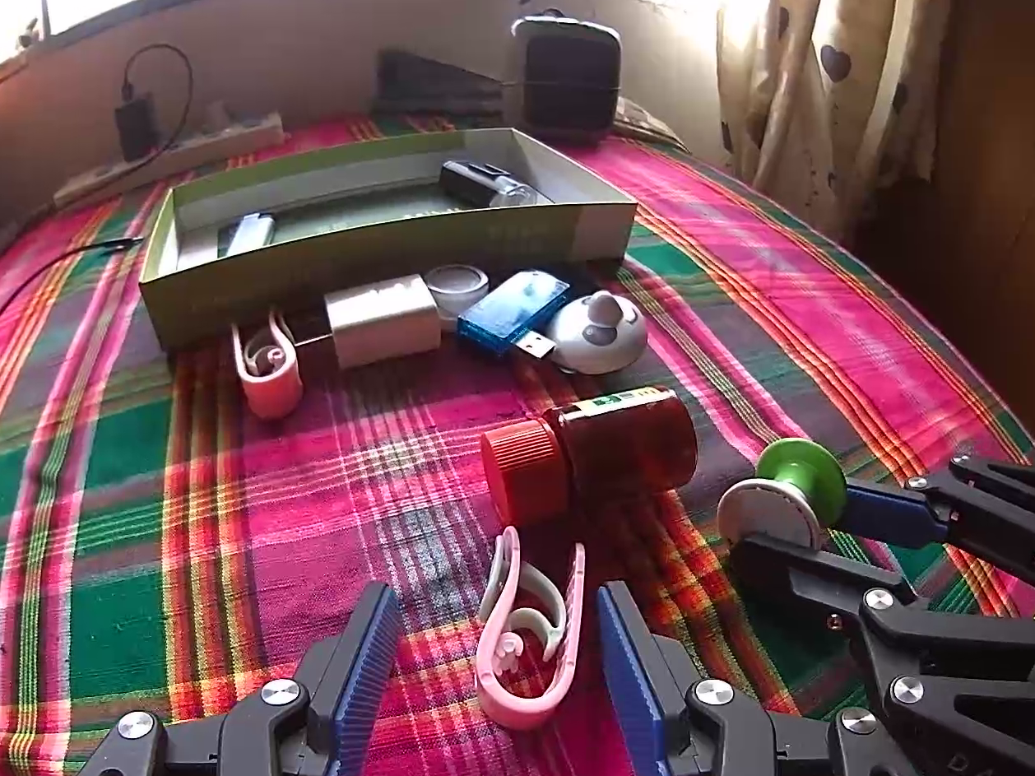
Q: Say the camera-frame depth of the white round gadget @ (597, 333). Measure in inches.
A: approximately 7.0 inches
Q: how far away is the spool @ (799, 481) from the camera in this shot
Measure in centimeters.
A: approximately 12.8 centimeters
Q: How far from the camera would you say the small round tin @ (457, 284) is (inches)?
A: approximately 7.6 inches
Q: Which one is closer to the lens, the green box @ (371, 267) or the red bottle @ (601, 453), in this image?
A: the red bottle
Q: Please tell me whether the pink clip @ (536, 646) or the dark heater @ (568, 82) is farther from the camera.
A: the dark heater
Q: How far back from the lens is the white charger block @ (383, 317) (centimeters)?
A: approximately 17.2 centimeters
